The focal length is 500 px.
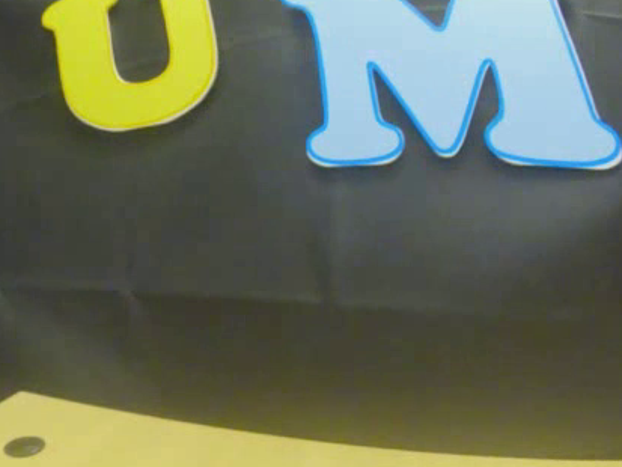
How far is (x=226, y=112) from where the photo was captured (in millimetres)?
616

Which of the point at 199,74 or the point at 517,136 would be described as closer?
the point at 517,136

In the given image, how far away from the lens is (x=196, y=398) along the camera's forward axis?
62.7 centimetres

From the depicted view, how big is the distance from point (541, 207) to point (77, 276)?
64.3cm

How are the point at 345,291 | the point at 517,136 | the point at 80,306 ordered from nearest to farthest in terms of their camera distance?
the point at 517,136
the point at 345,291
the point at 80,306

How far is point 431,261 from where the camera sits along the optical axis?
0.55 metres

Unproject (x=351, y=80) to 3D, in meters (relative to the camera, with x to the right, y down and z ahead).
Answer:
(0.061, -0.213, 0.573)

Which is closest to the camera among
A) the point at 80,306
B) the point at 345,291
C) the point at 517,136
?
the point at 517,136

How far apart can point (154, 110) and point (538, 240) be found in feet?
1.69

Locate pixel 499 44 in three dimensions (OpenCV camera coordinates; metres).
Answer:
(0.238, -0.261, 0.506)

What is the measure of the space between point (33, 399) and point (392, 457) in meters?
0.53

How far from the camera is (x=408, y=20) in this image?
0.54 meters

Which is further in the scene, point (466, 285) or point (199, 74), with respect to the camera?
point (199, 74)

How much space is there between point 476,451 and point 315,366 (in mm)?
246

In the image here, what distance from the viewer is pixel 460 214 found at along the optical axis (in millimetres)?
539

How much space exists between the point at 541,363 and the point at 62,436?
1.993ft

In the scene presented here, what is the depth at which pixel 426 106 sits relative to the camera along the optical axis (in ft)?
1.79

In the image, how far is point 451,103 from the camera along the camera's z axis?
1.756ft

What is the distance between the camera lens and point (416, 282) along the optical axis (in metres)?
0.56

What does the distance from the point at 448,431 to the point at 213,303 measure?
0.36 meters

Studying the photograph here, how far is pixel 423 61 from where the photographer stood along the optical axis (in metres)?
0.54

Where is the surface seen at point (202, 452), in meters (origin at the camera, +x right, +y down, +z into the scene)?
(-0.117, 0.287, 0.497)
